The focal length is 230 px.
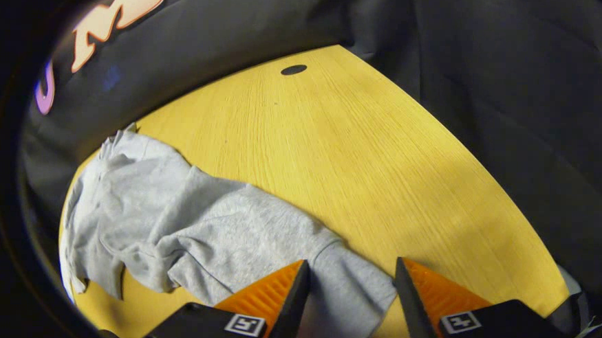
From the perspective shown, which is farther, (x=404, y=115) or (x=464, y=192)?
(x=404, y=115)

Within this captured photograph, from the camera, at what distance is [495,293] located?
0.087 m

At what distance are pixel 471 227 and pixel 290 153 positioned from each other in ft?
0.643

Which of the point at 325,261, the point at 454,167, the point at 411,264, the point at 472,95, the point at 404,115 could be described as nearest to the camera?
the point at 411,264

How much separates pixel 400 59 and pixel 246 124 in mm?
531

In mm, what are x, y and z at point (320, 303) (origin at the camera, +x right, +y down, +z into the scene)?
(8, 102, 123)

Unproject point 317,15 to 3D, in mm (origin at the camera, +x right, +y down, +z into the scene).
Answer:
(11, -440, 433)

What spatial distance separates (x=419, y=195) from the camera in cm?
16.6

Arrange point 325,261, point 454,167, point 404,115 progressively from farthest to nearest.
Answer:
point 404,115 > point 454,167 > point 325,261

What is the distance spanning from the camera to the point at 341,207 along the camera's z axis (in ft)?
0.589

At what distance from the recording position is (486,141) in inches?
16.95

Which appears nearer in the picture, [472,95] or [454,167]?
[454,167]

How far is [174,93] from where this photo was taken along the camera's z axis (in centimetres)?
52.1

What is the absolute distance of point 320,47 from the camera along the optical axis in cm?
50.5

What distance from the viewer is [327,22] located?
0.452 meters

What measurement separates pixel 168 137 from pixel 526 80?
28.60 inches

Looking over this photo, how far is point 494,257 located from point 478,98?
0.502 metres

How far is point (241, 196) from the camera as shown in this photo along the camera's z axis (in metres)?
0.202

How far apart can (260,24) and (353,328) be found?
24.56 inches

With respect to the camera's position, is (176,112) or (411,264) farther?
(176,112)

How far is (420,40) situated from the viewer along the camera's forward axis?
483 millimetres

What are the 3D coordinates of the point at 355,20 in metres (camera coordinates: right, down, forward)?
(0.114, -0.454, 0.453)

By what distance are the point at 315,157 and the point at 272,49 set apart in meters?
0.432
